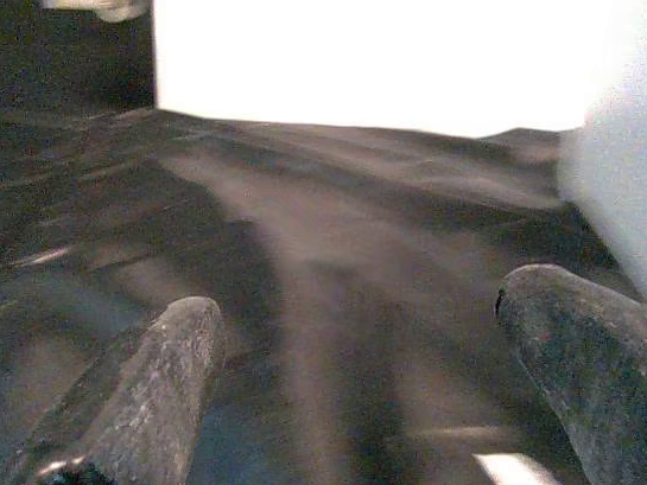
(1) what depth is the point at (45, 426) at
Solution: 6.1cm.
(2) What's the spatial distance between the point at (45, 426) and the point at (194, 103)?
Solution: 83.4cm.
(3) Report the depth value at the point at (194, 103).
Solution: 83.1cm.
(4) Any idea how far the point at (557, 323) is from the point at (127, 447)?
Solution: 7.0cm.
